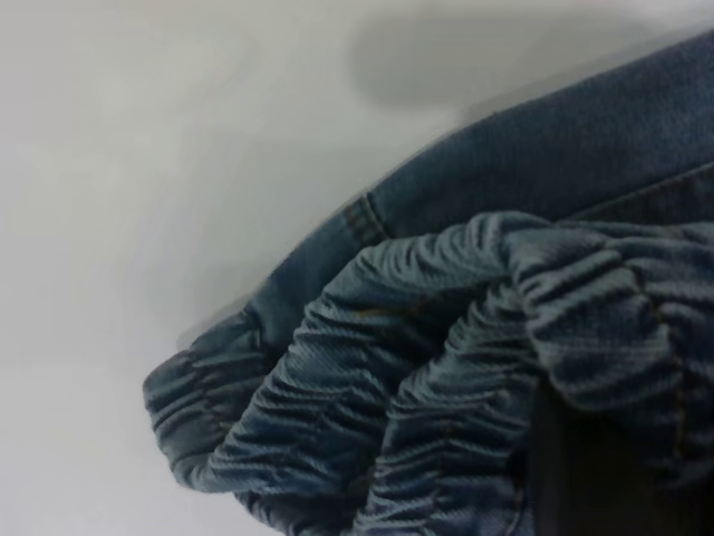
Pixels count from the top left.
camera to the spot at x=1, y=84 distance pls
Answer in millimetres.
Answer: 242 millimetres.
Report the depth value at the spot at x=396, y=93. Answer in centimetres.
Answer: 22 centimetres.
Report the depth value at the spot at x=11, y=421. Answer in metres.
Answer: 0.27 metres.
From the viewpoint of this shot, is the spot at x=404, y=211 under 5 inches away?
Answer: Nope.
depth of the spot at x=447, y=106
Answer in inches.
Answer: 9 inches.
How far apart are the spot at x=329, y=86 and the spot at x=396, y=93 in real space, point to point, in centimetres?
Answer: 2 centimetres.
